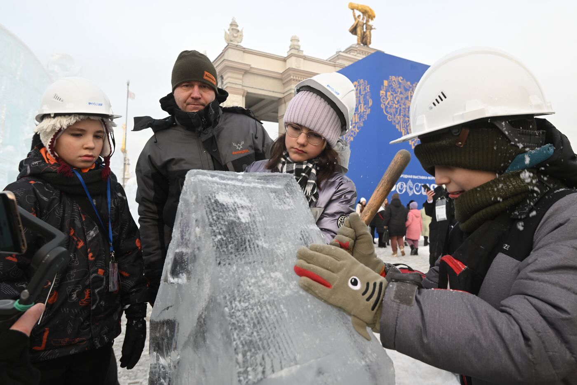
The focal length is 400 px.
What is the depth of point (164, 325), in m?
0.729
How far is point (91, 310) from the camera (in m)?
1.097
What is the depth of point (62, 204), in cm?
111.7
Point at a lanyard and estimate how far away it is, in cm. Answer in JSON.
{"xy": [96, 211], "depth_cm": 117.6}
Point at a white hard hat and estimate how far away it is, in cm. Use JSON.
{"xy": [474, 90], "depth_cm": 80.9}
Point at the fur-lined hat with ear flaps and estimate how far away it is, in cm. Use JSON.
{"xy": [62, 125], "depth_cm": 116.9}
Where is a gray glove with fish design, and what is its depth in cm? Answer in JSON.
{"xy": [343, 283], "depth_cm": 64.5}
